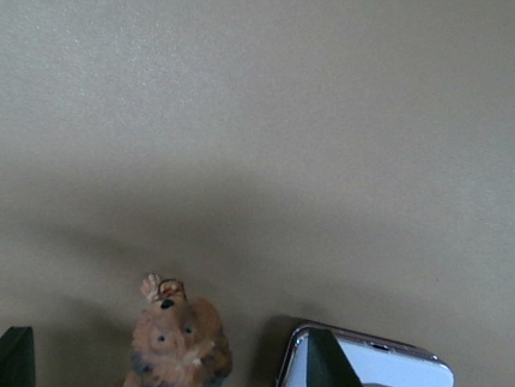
If the arm drove the camera straight at either of the lion statue or the phone at the same speed, which would leave less time to stop before impact?
=> The lion statue.
If the lion statue slid steadily rightward across the picture while the phone stayed put, would their side-to-side gap shrink at first?
=> Yes.
Which way, right or left in the image, would the phone be shoved if the lion statue were pushed straight into it?
=> Right.
In a nearest-first ordering of the phone and the lion statue by distance from the camera, would placing the lion statue second be wrong or correct?
=> Wrong.
